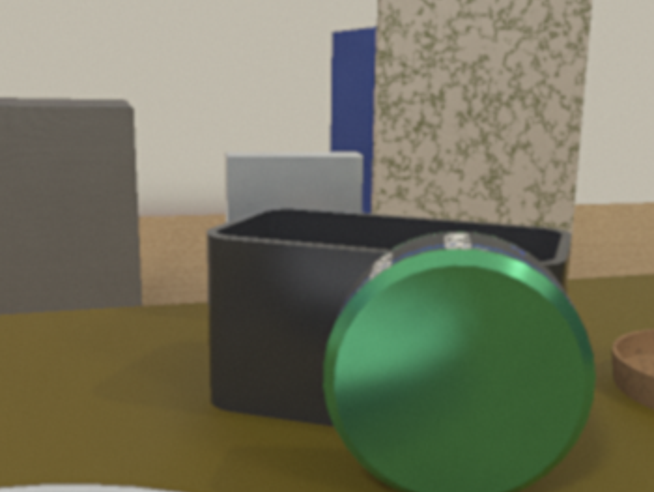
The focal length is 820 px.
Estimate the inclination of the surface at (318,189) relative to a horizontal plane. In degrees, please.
Approximately 90°
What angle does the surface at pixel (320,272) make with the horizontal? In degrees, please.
Approximately 90°
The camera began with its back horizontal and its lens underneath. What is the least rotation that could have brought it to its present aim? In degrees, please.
Approximately 78°
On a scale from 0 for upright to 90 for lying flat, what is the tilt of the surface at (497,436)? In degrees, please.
Approximately 0°
